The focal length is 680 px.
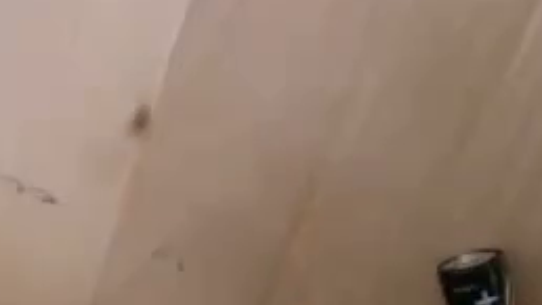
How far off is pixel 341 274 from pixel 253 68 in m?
0.033

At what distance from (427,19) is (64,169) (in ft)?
0.197

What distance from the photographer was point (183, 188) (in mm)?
108

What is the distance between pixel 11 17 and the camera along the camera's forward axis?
4.43 inches

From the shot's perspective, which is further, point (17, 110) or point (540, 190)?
point (17, 110)

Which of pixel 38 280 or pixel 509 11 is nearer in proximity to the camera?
pixel 509 11

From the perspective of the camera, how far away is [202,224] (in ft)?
0.352

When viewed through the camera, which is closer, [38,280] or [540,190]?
[540,190]

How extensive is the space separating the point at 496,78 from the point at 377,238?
0.029 m

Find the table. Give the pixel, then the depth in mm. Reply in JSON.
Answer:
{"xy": [51, 41], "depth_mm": 111}

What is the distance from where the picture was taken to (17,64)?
0.371 ft

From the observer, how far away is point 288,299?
0.344ft

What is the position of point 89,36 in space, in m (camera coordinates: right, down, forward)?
(-0.026, -0.017, 0.109)

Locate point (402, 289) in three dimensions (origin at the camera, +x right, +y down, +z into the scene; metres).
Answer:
(0.020, 0.020, 0.099)

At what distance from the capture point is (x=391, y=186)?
98 mm

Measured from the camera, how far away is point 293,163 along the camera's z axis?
0.102 m

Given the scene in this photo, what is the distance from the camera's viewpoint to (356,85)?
0.099 m
